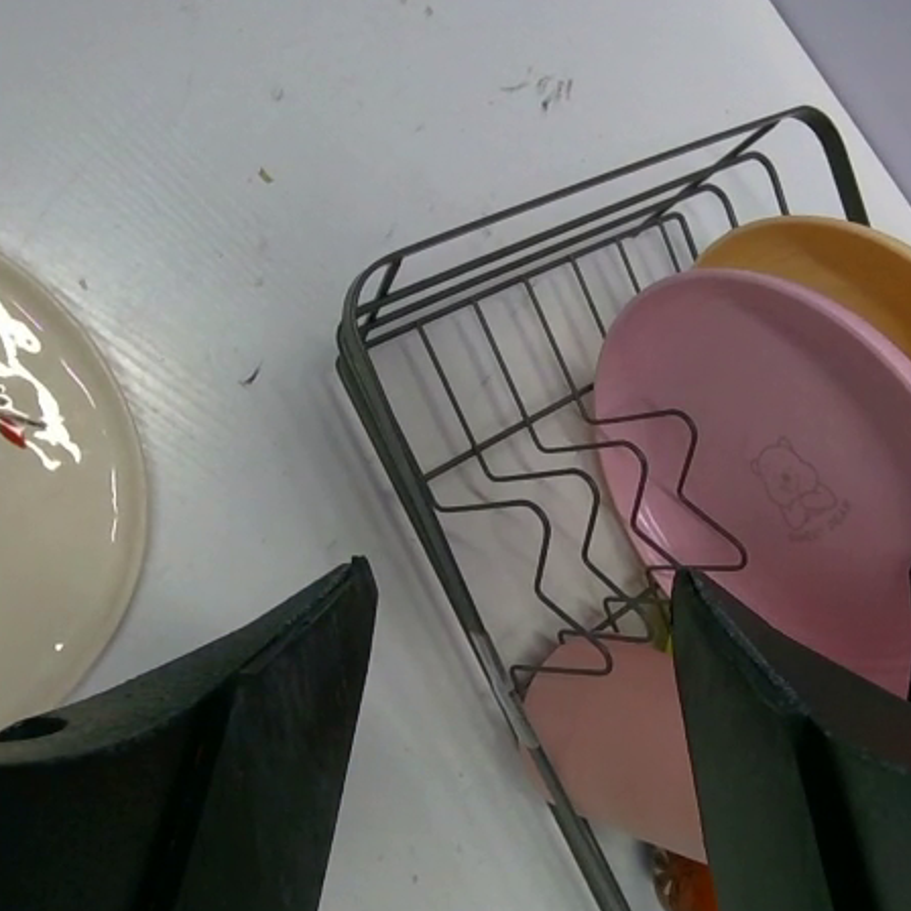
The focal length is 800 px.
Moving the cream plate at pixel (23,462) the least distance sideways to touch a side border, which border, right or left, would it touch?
left
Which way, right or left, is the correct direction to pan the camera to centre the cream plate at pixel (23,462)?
left
